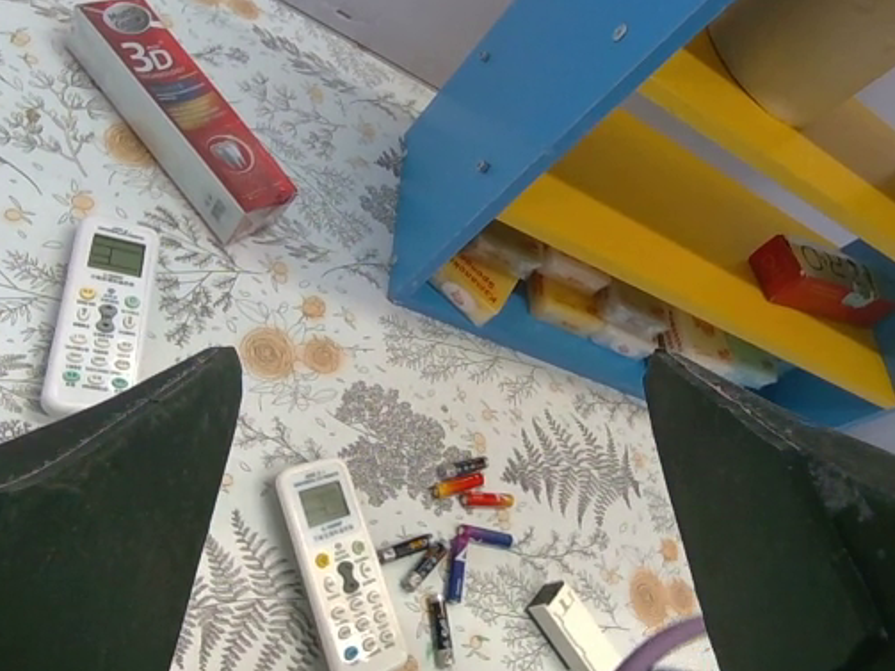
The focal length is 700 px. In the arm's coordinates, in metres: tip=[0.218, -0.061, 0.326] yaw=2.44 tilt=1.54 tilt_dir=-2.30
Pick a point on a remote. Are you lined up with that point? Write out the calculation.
Remote: pixel (360, 632)
Where the gripper would land if lowered straight down: (96, 619)
Gap right in the image ≈ 0.138 m
Gap up in the image ≈ 0.007 m
Image right, in the arm's axes = (cos(yaw), sin(yaw)) = (cos(2.44), sin(2.44)) = (-0.764, 0.645)
Image up, in the arm's axes = (-sin(yaw), cos(yaw)) = (-0.645, -0.764)
Move = gap right · image right + gap up · image up = 0.138 · (-0.764, 0.645) + 0.007 · (-0.645, -0.764) = (-0.110, 0.084) m
Goal = tip + move = (0.218, -0.061) + (-0.110, 0.084) = (0.108, 0.023) m
Distance to move = √((-0.110)² + 0.084²) = 0.138 m
Lined up (within 0.02 m)? 0.138 ≥ 0.02, so no
